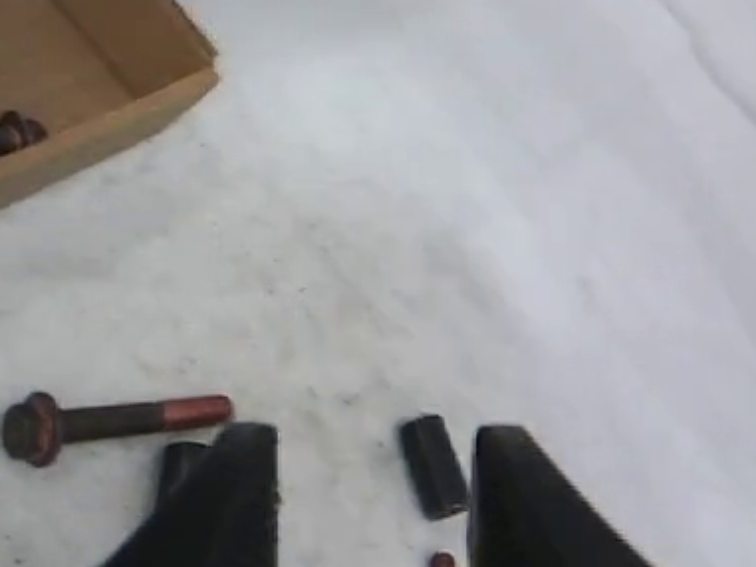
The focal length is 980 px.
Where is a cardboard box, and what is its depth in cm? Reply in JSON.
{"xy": [22, 161], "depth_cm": 27.3}
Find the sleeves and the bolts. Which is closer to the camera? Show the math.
Sleeves: at (429, 466), depth ≈ 34.5 cm
Bolts: at (114, 421), depth ≈ 28.2 cm
Comparison: 28.2 < 34.5
Closer: bolts
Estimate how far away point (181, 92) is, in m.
0.330
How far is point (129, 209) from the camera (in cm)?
34.0
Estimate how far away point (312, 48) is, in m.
0.458
